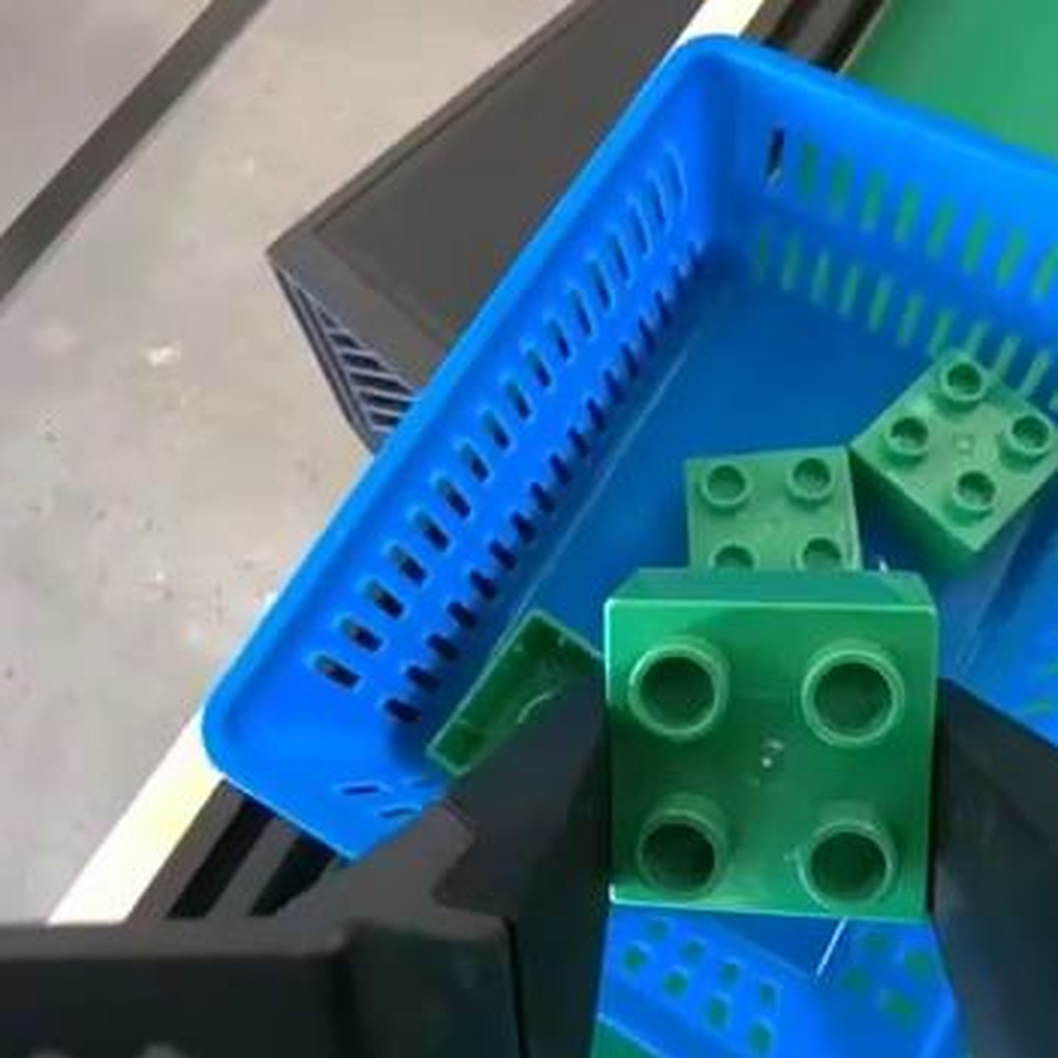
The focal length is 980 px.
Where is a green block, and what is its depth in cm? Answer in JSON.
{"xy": [960, 450], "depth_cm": 18.0}
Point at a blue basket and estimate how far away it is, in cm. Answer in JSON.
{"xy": [800, 236], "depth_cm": 19.5}
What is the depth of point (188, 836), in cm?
16.8
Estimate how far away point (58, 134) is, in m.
1.328
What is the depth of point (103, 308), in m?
1.224
